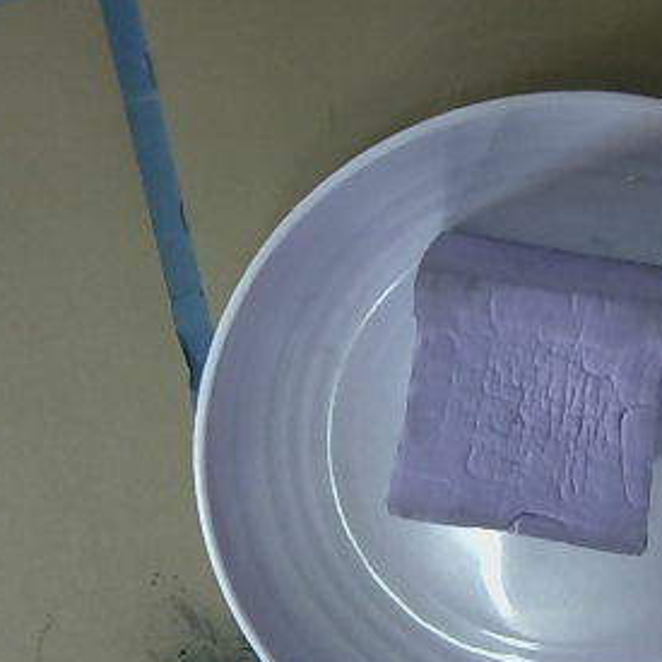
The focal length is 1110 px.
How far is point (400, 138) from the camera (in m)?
0.271
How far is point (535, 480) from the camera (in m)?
0.250
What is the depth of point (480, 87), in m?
0.293
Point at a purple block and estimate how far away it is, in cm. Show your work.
Position in the image: (533, 395)
Endpoints: (412, 372), (661, 413)
Size in pixels = sqrt((661 - 412)^2 + (413 - 372)^2) = 252 px
Actual size ≈ 5.6 cm
Depth = focal length * actual size / size in pixels = 1110 * 5.6 / 252 = 24.7 cm
